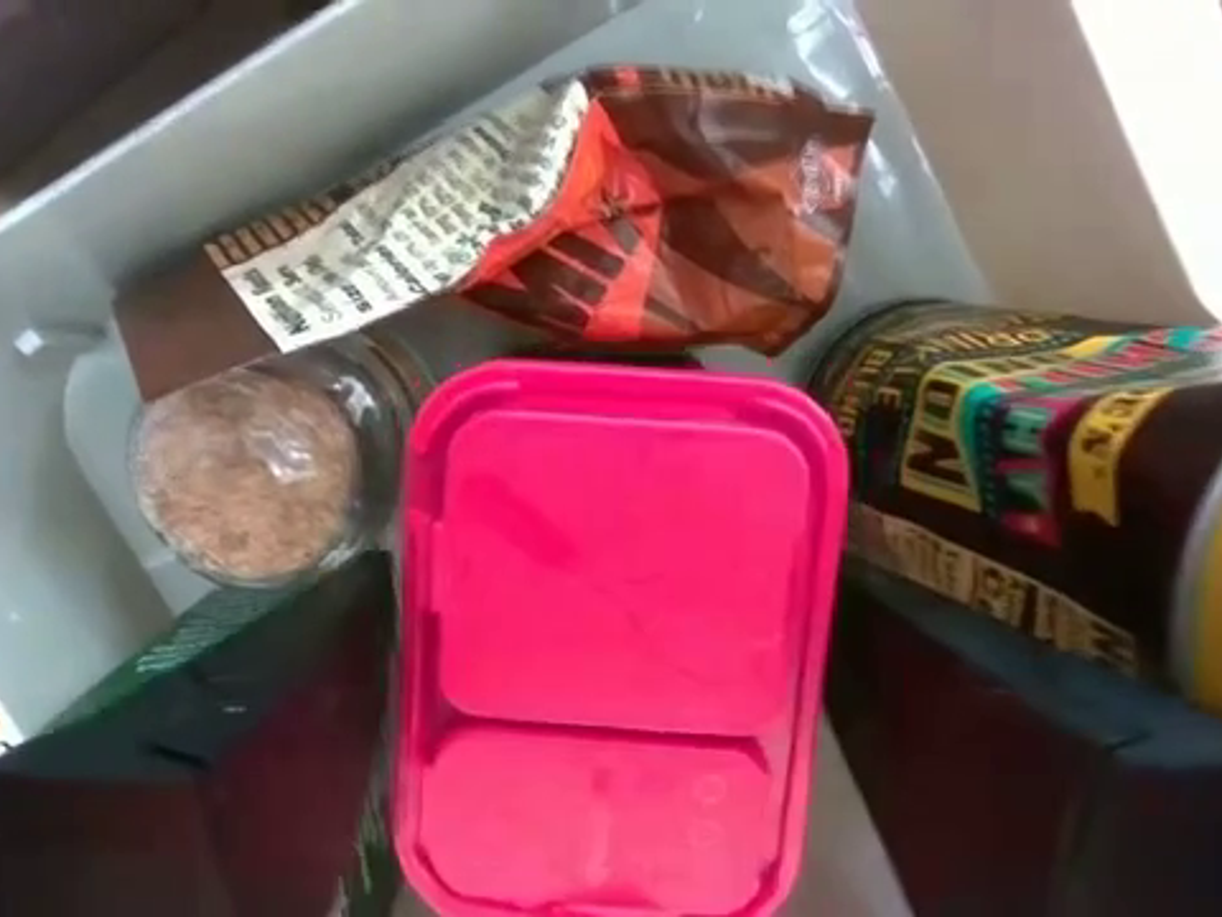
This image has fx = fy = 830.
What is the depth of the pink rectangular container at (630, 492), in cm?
8.7
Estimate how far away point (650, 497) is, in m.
0.082
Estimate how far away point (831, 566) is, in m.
0.083
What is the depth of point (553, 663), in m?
0.086
